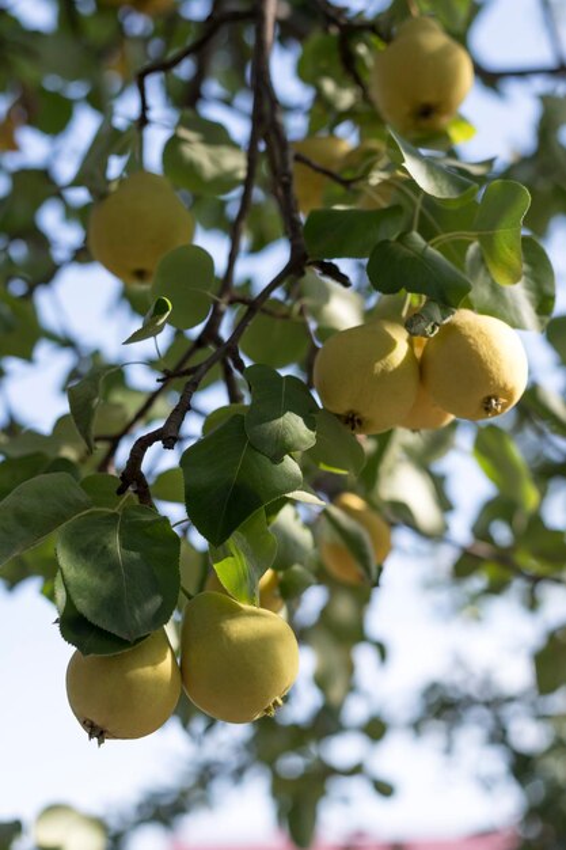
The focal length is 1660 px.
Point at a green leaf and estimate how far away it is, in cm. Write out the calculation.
Position in the image: (121, 569)
Edges: (91, 511), (154, 630)
Apparent size = sqrt((154 - 91)^2 + (630 - 511)^2) = 135 px
Real size: about 6.5 cm
Depth = focal length * real size / apparent size = 1660 * 6.5 / 135 = 79.9 cm
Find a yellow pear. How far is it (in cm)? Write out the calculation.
Position in the image: (235, 657)
Edges: (197, 595), (270, 713)
Apparent size = sqrt((270 - 197)^2 + (713 - 595)^2) = 139 px
Real size: about 6.8 cm
Depth = focal length * real size / apparent size = 1660 * 6.8 / 139 = 81.2 cm
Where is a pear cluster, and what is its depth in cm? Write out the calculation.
Position in the image: (208, 671)
Edges: (72, 706), (295, 638)
Apparent size = sqrt((295 - 72)^2 + (706 - 638)^2) = 233 px
Real size: about 11.3 cm
Depth = focal length * real size / apparent size = 1660 * 11.3 / 233 = 80.5 cm
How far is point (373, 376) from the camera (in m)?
0.889
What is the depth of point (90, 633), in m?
0.779
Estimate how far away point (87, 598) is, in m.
0.784
